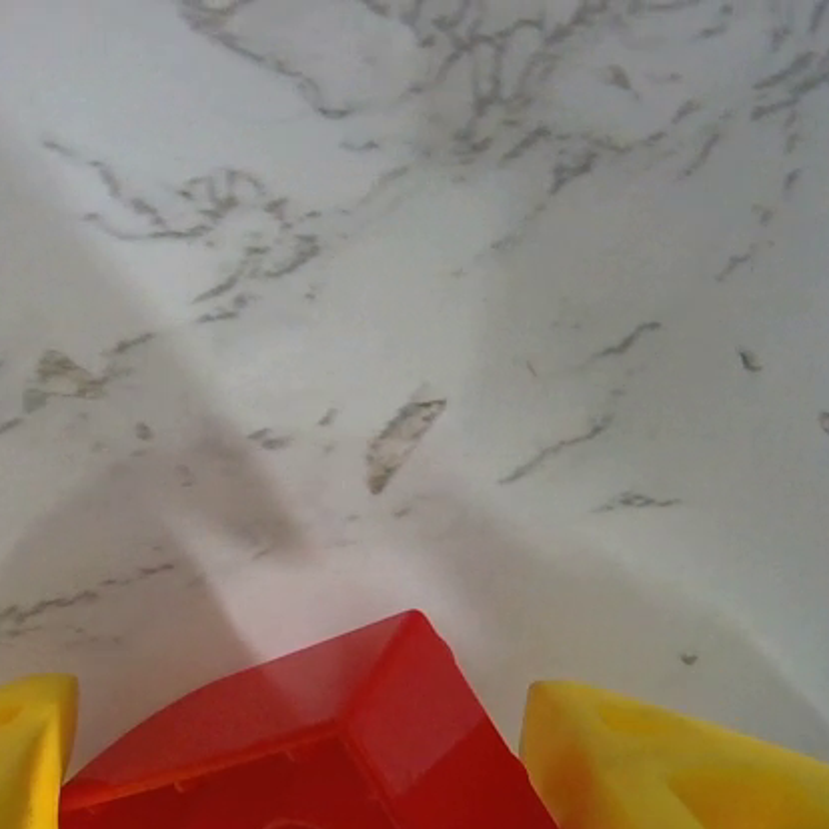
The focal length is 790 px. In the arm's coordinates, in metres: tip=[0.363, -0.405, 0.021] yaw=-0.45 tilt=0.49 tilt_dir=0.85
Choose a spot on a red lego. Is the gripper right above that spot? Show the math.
Red lego: at (327, 805)
Spot straight below the gripper: (307, 721)
Offset right in the picture: about 0.000 m
Offset up in the picture: about -0.004 m
Picture right, in the arm's axes = (cos(yaw), sin(yaw)) = (cos(-0.45), sin(-0.45)) = (0.900, -0.435)
Picture up, in the arm's axes = (-sin(yaw), cos(yaw)) = (0.435, 0.900)
Move = offset right * picture right + offset up * picture up = 0.000 * (0.900, -0.435) + (-0.004) * (0.435, 0.900) = (-0.002, -0.004) m
New position = tip + move = (0.363, -0.405) + (-0.002, -0.004) = (0.361, -0.409) m
Length of the move = sqrt((-0.002)^2 + (-0.004)^2) = 0.004 m
Lined up (within 0.02 m)? 0.004 < 0.02, so yes
